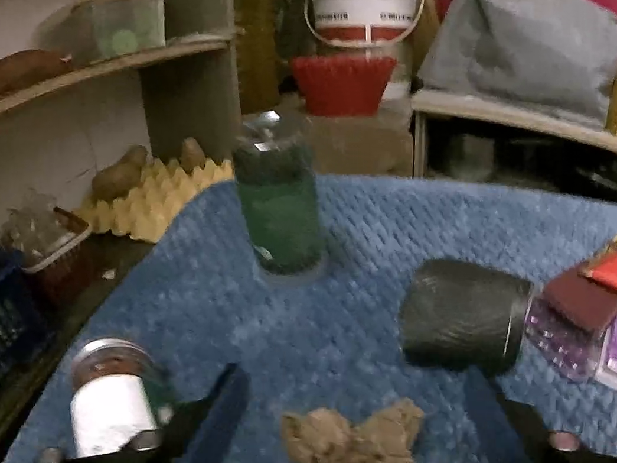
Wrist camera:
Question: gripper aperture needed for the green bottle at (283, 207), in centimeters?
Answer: I'd put it at 5.2 centimeters.

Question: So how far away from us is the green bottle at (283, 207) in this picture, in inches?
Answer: I'd say 9.1 inches.

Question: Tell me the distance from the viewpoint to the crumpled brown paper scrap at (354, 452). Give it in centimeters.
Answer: The depth is 14.9 centimeters.

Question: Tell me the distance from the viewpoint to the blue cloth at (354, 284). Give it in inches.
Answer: Looks like 11.2 inches.

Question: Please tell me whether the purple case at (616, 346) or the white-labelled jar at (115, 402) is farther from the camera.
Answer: the purple case

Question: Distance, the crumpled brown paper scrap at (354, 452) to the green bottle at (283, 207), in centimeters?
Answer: approx 15.5 centimeters

